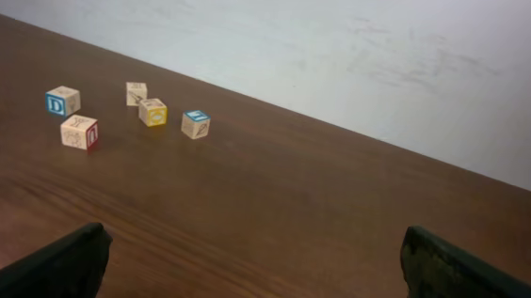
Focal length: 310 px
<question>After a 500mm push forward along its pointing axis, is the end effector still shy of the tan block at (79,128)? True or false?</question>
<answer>False.</answer>
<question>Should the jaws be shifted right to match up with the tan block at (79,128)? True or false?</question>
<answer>False.</answer>
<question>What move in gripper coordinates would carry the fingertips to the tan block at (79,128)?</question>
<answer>212mm left / 82mm down / 260mm forward.</answer>
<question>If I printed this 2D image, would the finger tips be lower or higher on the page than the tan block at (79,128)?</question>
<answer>Lower.</answer>
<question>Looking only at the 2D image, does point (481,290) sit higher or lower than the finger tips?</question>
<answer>Lower.</answer>
